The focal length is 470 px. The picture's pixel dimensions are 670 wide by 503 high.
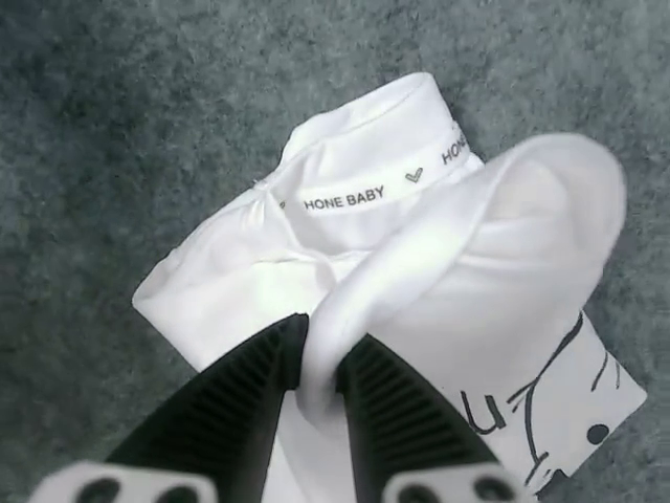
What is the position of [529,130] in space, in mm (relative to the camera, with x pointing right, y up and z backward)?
(70, 45, -178)

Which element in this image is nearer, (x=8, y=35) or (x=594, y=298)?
(x=8, y=35)

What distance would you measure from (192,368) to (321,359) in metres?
0.085

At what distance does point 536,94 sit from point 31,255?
0.191 m

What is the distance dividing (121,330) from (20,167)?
2.64 inches

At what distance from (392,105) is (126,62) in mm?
91

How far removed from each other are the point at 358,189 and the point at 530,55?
0.080 m

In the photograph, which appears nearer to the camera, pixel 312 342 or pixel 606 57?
pixel 312 342

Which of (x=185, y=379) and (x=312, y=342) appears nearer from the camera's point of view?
(x=312, y=342)

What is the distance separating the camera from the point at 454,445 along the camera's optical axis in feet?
0.284

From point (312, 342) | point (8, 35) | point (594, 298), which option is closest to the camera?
point (312, 342)

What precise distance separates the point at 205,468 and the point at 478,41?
15.8cm

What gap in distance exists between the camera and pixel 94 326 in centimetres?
17.6

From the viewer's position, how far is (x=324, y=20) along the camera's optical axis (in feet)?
0.519

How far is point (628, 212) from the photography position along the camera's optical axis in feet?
0.622

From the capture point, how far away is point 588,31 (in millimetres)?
169

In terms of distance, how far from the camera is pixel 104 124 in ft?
0.536

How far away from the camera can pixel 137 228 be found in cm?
16.9

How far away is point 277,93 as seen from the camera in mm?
162

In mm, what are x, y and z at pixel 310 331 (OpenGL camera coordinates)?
(-9, -21, -127)

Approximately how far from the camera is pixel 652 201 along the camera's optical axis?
0.188m

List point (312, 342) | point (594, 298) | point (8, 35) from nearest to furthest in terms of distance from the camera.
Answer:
1. point (312, 342)
2. point (8, 35)
3. point (594, 298)

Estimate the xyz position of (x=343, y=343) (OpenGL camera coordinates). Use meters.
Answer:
(0.000, -0.024, -0.126)
